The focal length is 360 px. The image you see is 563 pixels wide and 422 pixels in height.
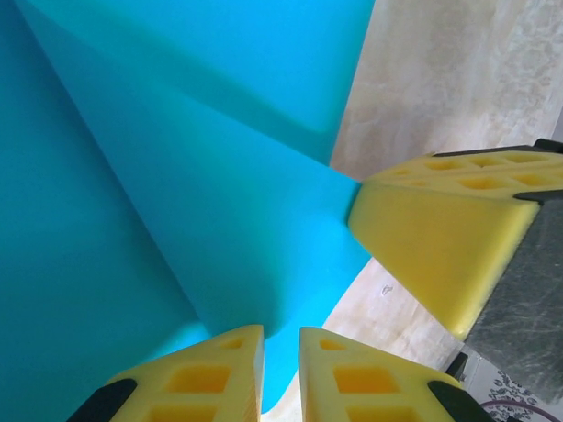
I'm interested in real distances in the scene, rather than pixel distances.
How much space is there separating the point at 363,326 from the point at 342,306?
0.119ft

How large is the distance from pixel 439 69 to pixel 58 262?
163 millimetres

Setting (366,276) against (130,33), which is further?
(366,276)

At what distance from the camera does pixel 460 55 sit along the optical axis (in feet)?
0.565

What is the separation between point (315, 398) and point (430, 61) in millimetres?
143

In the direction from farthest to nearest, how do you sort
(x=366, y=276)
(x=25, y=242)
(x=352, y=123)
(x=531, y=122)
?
(x=531, y=122) > (x=366, y=276) > (x=352, y=123) > (x=25, y=242)

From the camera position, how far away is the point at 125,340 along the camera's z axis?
0.080m

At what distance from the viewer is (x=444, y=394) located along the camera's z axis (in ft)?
0.197

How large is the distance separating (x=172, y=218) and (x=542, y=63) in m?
0.357

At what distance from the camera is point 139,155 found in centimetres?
6.6

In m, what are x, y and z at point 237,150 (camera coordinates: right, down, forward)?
(-0.009, -0.013, 0.077)

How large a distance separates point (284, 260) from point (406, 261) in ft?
0.095

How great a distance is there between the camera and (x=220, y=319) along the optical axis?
92 millimetres

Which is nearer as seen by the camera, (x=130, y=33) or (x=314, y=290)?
(x=130, y=33)

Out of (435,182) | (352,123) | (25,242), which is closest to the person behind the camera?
(25,242)

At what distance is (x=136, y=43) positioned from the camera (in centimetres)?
6.2

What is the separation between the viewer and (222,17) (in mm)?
73

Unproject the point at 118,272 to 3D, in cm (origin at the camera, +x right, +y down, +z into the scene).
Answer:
(-3.4, 1.3, 7.4)

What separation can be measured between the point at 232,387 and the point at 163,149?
4.5 centimetres

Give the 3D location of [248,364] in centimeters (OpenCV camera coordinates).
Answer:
(-0.6, 3.0, 7.0)

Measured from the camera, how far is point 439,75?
0.531 ft

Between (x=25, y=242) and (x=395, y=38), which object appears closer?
(x=25, y=242)

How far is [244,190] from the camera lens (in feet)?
0.262
